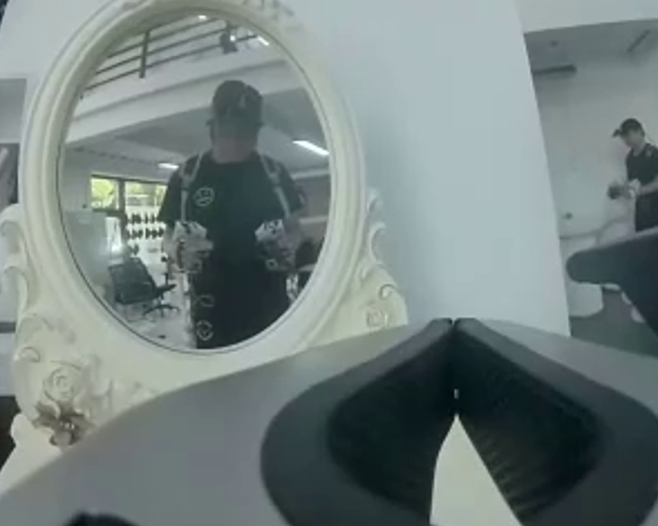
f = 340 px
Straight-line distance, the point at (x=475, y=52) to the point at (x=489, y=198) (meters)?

0.451 m

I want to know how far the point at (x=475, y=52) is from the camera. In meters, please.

0.795 m

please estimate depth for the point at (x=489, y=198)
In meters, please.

0.865 m

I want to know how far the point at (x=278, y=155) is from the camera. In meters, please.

0.673 m

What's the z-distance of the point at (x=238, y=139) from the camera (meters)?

0.655 m

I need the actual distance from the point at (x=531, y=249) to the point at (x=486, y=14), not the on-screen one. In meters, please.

0.755 m

